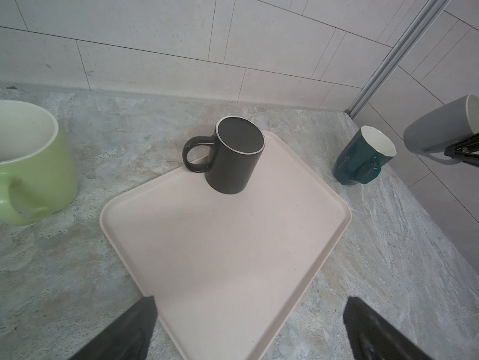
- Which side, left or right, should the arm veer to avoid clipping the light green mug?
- right
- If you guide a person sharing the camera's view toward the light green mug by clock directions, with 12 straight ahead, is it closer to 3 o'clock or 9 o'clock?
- 9 o'clock
